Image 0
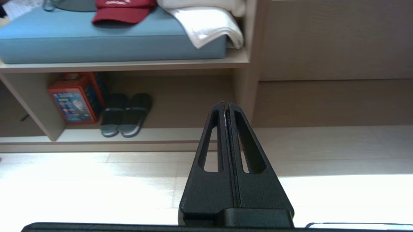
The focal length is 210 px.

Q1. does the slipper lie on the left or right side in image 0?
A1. left

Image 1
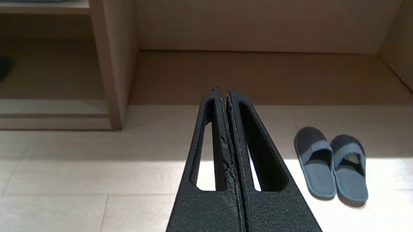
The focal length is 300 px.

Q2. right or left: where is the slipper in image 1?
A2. right

